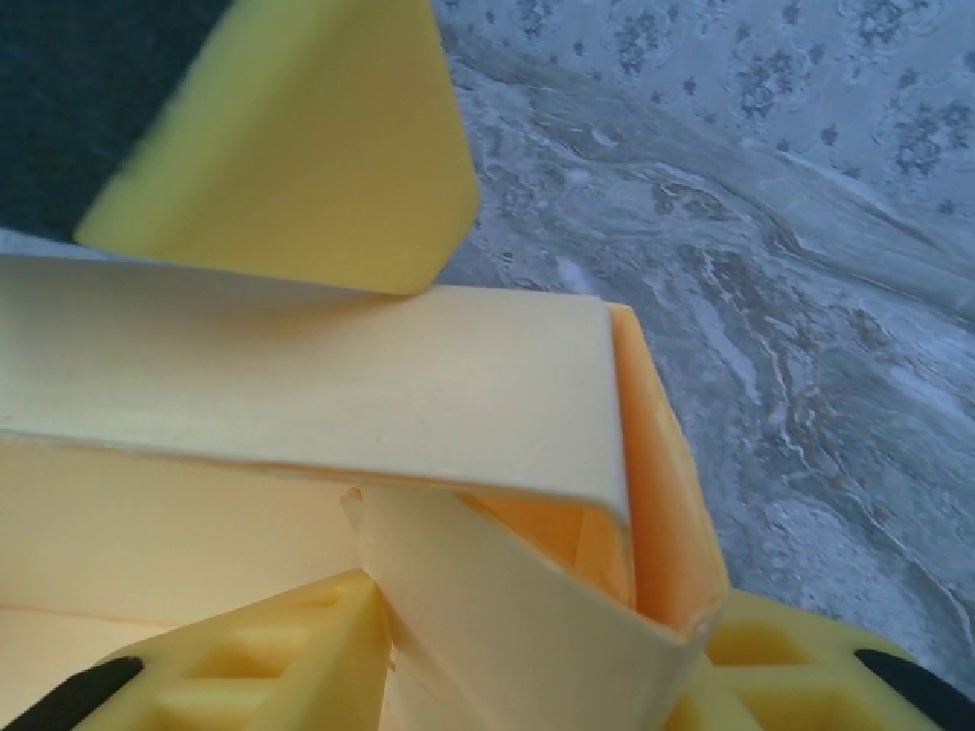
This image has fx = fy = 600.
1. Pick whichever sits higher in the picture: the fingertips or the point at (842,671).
The fingertips
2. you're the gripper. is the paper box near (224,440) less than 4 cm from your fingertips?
No
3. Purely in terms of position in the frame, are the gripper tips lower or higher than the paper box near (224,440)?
Lower
